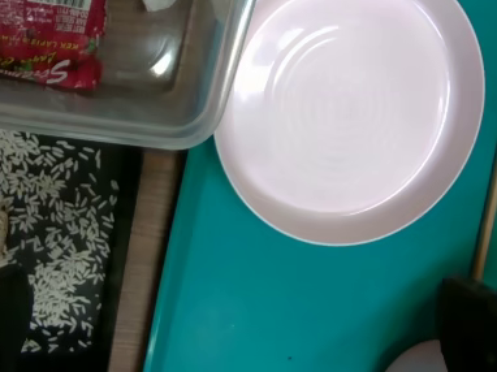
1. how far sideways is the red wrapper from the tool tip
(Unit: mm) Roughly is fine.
117mm left.
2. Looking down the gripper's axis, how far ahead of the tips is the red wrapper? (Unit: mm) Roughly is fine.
158mm.
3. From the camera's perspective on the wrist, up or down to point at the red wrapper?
Up.
